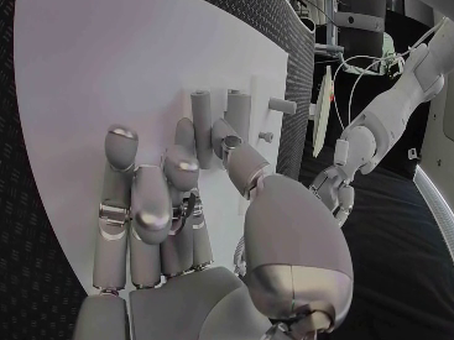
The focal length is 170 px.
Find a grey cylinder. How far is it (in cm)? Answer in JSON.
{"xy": [236, 114], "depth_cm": 14.8}
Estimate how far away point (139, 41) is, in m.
0.09
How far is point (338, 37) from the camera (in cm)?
82.1
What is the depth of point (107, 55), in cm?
7.7
